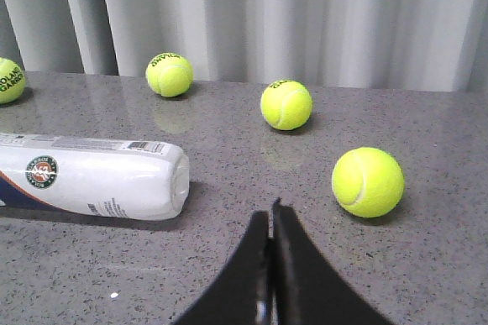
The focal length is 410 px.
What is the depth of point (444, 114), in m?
0.59
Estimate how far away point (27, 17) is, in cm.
69.0
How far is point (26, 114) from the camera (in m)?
0.60
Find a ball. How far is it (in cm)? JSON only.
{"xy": [368, 181], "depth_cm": 36.5}
